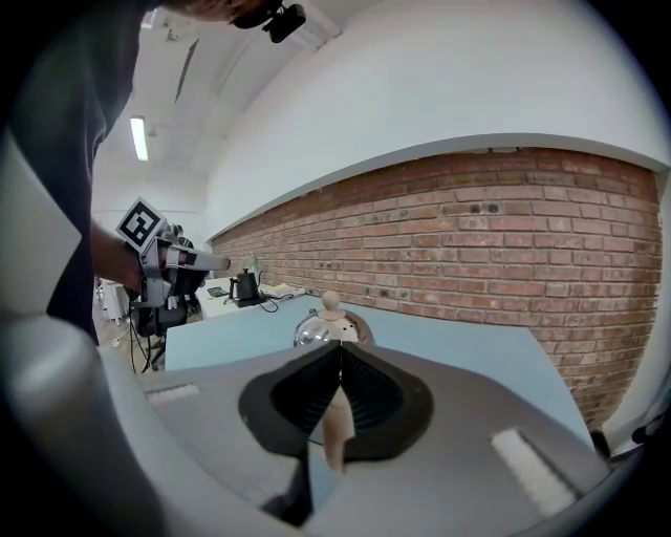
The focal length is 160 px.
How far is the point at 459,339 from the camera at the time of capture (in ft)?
1.363

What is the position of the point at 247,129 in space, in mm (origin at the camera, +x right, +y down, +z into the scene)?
(-1010, -1512, 1272)

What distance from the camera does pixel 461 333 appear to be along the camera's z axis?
0.448m

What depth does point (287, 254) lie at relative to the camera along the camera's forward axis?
1.141m

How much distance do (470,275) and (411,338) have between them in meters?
0.322

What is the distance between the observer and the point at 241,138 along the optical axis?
1375 millimetres

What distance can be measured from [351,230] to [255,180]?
0.994 metres

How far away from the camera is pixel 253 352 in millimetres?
405

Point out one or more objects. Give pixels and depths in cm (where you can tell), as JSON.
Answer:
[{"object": "kettle", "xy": [318, 329], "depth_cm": 17.9}, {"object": "handle", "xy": [336, 432]}]

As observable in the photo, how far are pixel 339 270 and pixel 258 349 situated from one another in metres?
0.555

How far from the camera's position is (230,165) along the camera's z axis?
1600 millimetres

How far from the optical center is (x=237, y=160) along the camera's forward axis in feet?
4.695

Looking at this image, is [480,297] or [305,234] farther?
[305,234]

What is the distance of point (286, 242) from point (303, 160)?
57.9cm

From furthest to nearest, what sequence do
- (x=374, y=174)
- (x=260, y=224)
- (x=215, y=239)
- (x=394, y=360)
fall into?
(x=215, y=239)
(x=260, y=224)
(x=374, y=174)
(x=394, y=360)

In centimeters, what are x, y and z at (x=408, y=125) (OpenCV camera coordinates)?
(24.6, -51.6, 43.8)

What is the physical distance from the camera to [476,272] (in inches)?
18.93

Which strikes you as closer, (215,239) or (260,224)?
(260,224)
